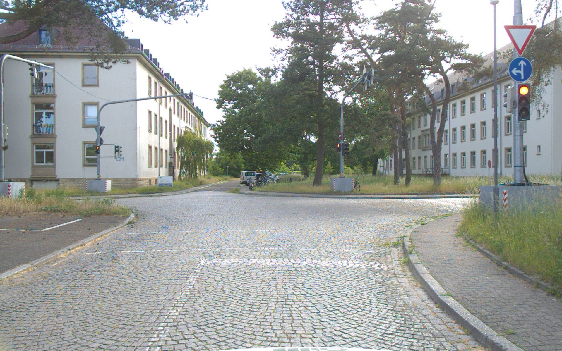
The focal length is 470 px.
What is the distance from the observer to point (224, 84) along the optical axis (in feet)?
178

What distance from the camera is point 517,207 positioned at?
10253 millimetres

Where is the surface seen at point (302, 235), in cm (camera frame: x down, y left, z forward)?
(147, -41, 1155)

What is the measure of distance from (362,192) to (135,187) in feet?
72.5

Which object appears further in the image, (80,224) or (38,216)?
(38,216)

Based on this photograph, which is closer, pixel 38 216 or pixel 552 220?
pixel 552 220

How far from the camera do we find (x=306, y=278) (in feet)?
22.5

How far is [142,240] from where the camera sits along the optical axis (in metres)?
11.1

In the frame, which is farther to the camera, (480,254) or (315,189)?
(315,189)

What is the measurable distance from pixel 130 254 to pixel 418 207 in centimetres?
1482

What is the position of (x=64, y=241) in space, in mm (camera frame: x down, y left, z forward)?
(1526, 5144, 10999)

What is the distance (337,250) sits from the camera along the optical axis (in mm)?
9558

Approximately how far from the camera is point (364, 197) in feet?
92.9

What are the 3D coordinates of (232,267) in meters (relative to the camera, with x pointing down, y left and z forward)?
(1.46, 0.85, 7.63)

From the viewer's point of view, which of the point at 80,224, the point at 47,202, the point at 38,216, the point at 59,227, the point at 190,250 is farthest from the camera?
the point at 47,202

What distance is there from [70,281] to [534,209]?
7545 mm

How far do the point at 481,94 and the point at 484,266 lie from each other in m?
59.1

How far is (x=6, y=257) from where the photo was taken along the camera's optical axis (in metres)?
8.82

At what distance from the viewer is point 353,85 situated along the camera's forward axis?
33.7m

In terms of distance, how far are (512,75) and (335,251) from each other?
6.47m

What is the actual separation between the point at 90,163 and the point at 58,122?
15.0 ft

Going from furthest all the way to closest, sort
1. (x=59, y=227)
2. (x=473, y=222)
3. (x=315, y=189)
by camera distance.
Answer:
(x=315, y=189) → (x=59, y=227) → (x=473, y=222)

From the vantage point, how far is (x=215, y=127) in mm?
52930
